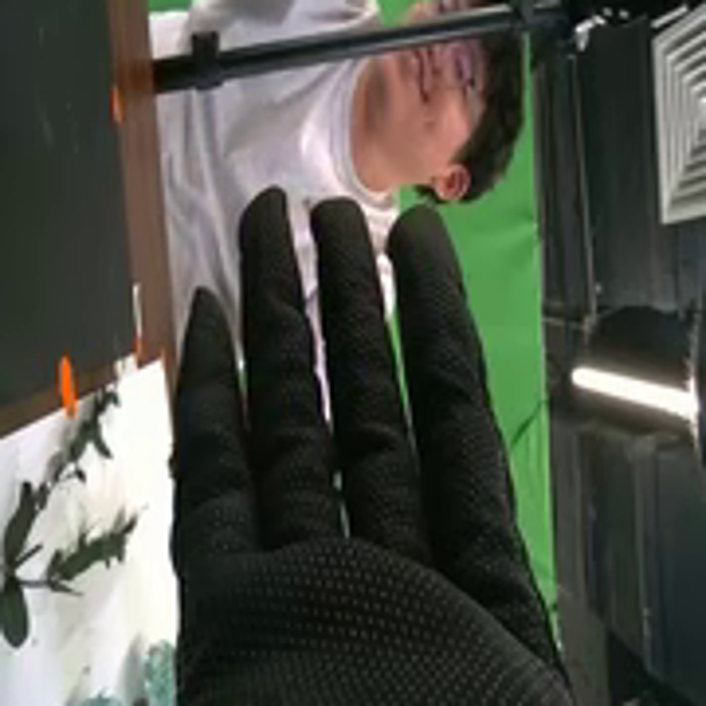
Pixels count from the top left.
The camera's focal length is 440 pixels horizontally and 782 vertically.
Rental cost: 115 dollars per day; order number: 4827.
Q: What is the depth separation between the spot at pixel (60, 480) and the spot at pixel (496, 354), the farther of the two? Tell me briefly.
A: Roughly 98.6 cm.
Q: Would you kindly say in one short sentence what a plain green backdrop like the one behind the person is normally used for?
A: It is normally used as a background that can be replaced in photos or video.
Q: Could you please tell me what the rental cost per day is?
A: 115 dollars per day
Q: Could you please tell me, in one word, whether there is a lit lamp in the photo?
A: Yes
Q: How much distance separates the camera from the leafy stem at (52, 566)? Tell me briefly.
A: Roughly 21.6 cm.
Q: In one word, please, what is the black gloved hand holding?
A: Nothing
